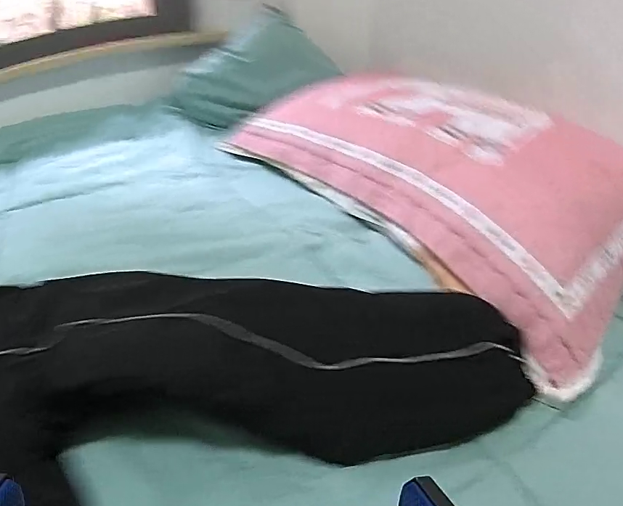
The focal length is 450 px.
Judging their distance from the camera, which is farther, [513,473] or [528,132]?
[528,132]

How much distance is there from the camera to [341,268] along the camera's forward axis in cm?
47.7

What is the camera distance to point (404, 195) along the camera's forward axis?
51.7 centimetres

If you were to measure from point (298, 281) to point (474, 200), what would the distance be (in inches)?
8.15

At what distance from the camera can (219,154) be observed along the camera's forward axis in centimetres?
81.4

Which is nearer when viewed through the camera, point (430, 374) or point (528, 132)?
point (430, 374)

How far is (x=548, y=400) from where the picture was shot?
0.320 m

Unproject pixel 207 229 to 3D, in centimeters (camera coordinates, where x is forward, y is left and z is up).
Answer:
(55.1, 12.8, 3.0)

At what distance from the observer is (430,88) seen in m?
0.678

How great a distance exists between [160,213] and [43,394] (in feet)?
1.234

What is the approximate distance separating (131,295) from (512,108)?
0.544 m

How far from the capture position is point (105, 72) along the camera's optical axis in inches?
35.99

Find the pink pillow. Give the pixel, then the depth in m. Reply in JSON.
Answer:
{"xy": [493, 193], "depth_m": 0.451}

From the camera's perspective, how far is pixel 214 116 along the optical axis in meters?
0.898

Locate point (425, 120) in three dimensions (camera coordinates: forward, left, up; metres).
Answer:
(0.580, -0.157, 0.181)

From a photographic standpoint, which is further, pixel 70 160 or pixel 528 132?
pixel 70 160

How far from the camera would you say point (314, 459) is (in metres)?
0.271

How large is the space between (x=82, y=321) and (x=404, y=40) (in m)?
0.888
